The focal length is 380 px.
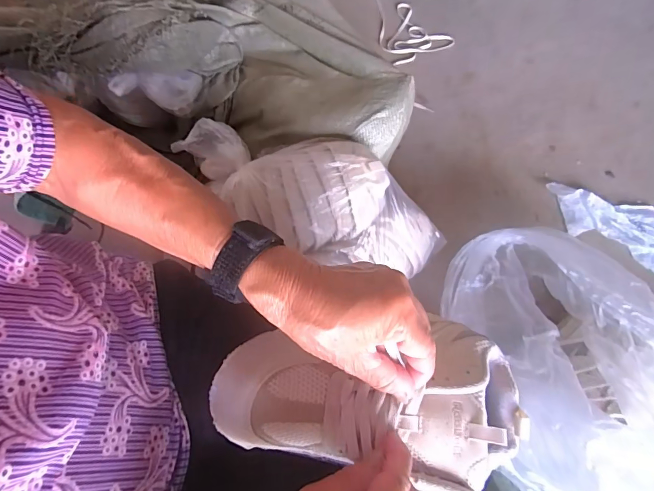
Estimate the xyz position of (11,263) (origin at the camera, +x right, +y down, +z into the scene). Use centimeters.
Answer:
(-18.7, 1.1, 23.1)

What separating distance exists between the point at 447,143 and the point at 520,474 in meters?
0.634

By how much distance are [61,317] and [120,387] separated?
0.212 ft

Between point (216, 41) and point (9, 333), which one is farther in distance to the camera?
point (216, 41)

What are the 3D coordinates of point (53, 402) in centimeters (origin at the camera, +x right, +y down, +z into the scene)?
(-14.7, 8.5, 20.9)

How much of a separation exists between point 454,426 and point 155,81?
698 mm

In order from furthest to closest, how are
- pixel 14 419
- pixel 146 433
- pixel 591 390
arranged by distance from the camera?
pixel 591 390, pixel 146 433, pixel 14 419

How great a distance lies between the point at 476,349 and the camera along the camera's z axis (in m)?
0.308

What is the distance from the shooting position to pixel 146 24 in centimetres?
60.9

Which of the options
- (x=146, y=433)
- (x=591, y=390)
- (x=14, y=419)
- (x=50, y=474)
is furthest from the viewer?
(x=591, y=390)

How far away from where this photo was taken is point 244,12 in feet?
2.362

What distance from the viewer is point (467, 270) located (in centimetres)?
63.1

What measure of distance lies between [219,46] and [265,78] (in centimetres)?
11.1

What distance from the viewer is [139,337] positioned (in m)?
0.296

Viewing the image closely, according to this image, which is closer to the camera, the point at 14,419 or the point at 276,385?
the point at 14,419

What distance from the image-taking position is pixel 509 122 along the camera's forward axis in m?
0.856

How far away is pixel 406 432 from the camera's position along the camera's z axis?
0.280 m

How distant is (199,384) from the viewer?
1.141 feet

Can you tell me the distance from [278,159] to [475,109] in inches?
20.86

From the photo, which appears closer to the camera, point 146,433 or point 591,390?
point 146,433

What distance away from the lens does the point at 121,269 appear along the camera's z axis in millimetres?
335

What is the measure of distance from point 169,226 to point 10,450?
135mm

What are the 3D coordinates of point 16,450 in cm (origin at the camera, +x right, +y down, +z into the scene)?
(-14.7, 9.7, 18.5)
